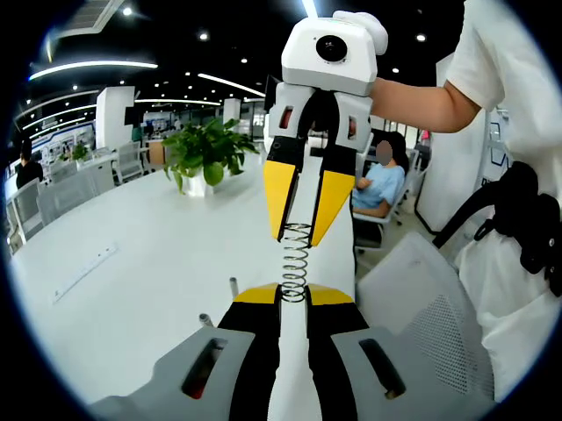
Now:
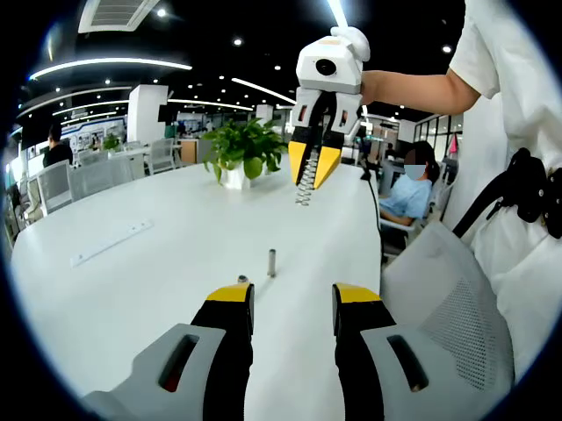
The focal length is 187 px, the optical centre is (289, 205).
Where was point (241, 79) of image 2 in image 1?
[208, 74]
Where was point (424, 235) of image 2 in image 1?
[403, 246]
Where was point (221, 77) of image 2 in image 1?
[187, 73]
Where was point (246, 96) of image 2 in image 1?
[213, 90]
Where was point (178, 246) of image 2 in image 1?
[143, 272]
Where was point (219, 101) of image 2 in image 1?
[186, 98]
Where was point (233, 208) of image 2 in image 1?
[195, 220]
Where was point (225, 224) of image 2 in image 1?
[187, 241]
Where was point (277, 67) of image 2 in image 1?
[244, 60]
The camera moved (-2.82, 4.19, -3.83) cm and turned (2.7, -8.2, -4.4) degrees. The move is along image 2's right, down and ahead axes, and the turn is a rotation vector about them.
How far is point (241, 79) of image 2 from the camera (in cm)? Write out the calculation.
Same point in image 1: (208, 74)
Lens distortion: too large to triangulate
Depth ≈ 447.9 cm
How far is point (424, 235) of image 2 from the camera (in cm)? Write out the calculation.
Same point in image 1: (403, 246)
Lens distortion: too large to triangulate
Depth ≈ 27.0 cm
